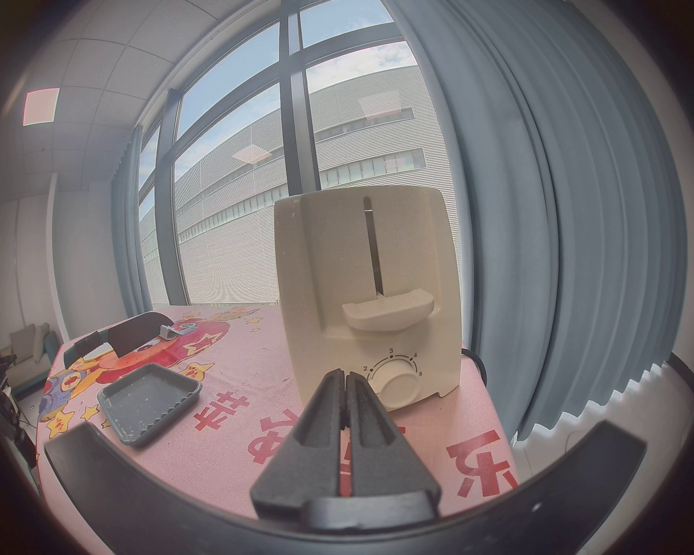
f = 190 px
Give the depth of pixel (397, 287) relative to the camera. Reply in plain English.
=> The camera's distance to pixel (397, 287) comes out to 10.6 centimetres.
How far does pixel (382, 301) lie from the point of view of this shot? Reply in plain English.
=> Looking through the camera, pixel (382, 301) is about 10.2 centimetres away.
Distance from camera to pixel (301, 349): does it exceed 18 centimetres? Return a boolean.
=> False
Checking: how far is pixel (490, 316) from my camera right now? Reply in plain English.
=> The distance between the lens and pixel (490, 316) is 44.7 centimetres.
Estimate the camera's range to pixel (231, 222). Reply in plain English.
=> From where the picture was taken, pixel (231, 222) is about 102.4 centimetres away.
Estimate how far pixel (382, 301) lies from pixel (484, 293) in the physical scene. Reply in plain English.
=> The estimated distance from pixel (382, 301) to pixel (484, 293) is 52.2 centimetres.
